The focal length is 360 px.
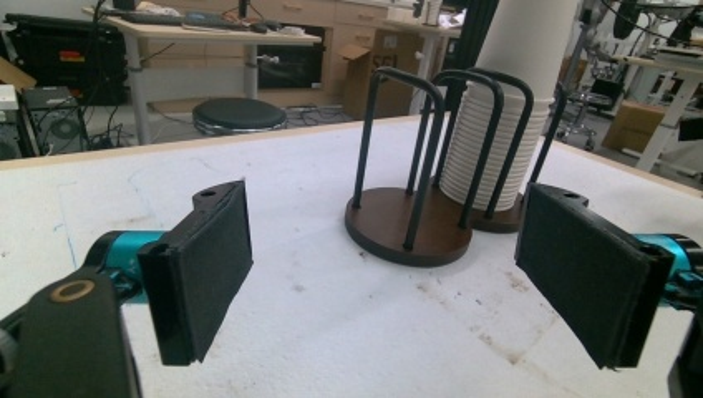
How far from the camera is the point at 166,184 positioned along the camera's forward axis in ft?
1.088

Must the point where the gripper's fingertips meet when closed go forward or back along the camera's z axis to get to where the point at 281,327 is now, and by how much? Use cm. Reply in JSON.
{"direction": "forward", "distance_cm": 9.2}

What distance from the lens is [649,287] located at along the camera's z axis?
0.063 meters

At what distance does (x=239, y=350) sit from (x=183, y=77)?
2276 millimetres

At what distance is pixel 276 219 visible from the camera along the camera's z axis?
30.4 cm

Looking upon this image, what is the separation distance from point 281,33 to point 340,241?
64.06 inches

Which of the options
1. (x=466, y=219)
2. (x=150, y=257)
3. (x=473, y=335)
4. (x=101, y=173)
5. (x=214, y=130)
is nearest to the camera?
(x=150, y=257)

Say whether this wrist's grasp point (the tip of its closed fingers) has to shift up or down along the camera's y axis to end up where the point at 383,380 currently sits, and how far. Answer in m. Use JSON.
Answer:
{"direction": "down", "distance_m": 0.086}

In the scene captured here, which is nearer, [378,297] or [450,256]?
[378,297]

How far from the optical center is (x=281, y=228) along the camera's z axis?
0.969 feet

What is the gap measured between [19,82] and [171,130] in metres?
0.793

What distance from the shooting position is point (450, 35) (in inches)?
85.67

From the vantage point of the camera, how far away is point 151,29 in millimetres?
1354

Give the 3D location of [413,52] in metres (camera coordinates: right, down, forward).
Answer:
(0.433, -1.031, 2.519)

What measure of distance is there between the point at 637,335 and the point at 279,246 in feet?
0.764

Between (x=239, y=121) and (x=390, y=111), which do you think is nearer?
(x=239, y=121)

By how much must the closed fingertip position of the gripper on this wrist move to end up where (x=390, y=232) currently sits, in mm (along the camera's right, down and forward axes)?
(21, 20, 175)

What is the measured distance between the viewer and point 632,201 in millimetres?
450

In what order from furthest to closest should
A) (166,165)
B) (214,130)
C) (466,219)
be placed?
(214,130) > (166,165) > (466,219)

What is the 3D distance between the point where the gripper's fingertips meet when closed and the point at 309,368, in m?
0.112

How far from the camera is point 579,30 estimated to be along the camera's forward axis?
11.645ft

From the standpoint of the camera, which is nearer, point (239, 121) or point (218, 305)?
point (218, 305)

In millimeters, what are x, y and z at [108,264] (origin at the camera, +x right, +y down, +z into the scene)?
(-52, 14, 76)

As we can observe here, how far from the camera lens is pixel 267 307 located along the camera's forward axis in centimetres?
21.7

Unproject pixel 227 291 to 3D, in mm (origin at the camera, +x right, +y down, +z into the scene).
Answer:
(-30, 22, 86)

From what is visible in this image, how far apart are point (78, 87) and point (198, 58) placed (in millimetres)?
870

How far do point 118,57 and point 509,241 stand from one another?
8.856 ft
